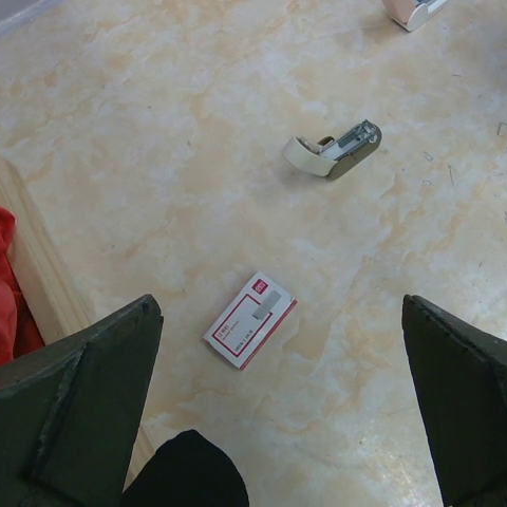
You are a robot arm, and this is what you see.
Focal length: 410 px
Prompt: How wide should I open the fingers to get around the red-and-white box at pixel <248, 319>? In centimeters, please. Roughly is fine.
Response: 4 cm

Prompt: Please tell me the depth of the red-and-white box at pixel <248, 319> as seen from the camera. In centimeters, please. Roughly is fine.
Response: 32 cm

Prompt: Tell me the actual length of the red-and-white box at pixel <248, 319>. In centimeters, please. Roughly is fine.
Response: 7 cm

